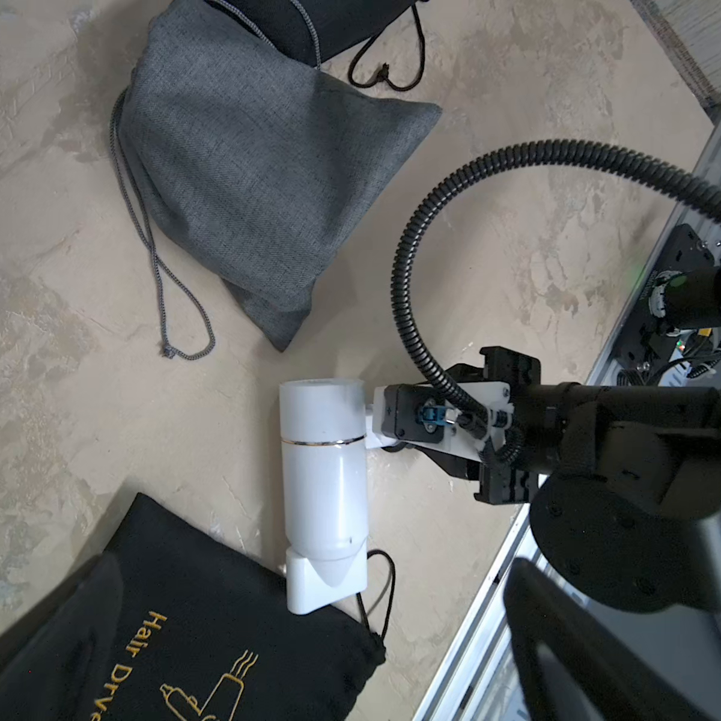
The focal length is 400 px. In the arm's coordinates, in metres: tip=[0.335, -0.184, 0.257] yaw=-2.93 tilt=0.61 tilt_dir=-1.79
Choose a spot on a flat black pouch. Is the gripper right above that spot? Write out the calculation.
Flat black pouch: at (163, 637)
Spot straight below the gripper: (231, 443)
Offset right in the image ≈ -0.048 m
Offset up in the image ≈ -0.129 m
Image right, in the arm's axes = (cos(yaw), sin(yaw)) = (cos(-2.93), sin(-2.93)) = (-0.978, -0.210)
Image up, in the arm's axes = (-sin(yaw), cos(yaw)) = (0.210, -0.978)
Move = offset right · image right + offset up · image up = -0.048 · (-0.978, -0.210) + (-0.129) · (0.210, -0.978) = (0.020, 0.136) m
Target = tip + move = (0.335, -0.184) + (0.020, 0.136) = (0.355, -0.048) m
Length of the move = √(0.020² + 0.136²) = 0.137 m
Lined up (within 0.02 m)? 0.137 ≥ 0.02, so no
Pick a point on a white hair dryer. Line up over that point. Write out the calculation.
White hair dryer: at (322, 474)
Spot straight below the gripper: (231, 443)
Offset right in the image ≈ 0.060 m
Offset up in the image ≈ -0.017 m
Image right, in the arm's axes = (cos(yaw), sin(yaw)) = (cos(-2.93), sin(-2.93)) = (-0.978, -0.210)
Image up, in the arm's axes = (-sin(yaw), cos(yaw)) = (0.210, -0.978)
Move = offset right · image right + offset up · image up = 0.060 · (-0.978, -0.210) + (-0.017) · (0.210, -0.978) = (-0.062, 0.004) m
Target = tip + move = (0.335, -0.184) + (-0.062, 0.004) = (0.273, -0.180) m
Length of the move = √((-0.062)² + 0.004²) = 0.062 m
Already lined up (within 0.02 m)? 0.062 ≥ 0.02, so no
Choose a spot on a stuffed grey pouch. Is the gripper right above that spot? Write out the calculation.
Stuffed grey pouch: at (256, 174)
Spot straight below the gripper: (231, 443)
Offset right in the image ≈ 0.009 m
Offset up in the image ≈ 0.173 m
Image right, in the arm's axes = (cos(yaw), sin(yaw)) = (cos(-2.93), sin(-2.93)) = (-0.978, -0.210)
Image up, in the arm's axes = (-sin(yaw), cos(yaw)) = (0.210, -0.978)
Move = offset right · image right + offset up · image up = 0.009 · (-0.978, -0.210) + 0.173 · (0.210, -0.978) = (0.028, -0.171) m
Target = tip + move = (0.335, -0.184) + (0.028, -0.171) = (0.363, -0.355) m
Length of the move = √(0.028² + (-0.171)²) = 0.173 m
Lined up (within 0.02 m)? 0.173 ≥ 0.02, so no
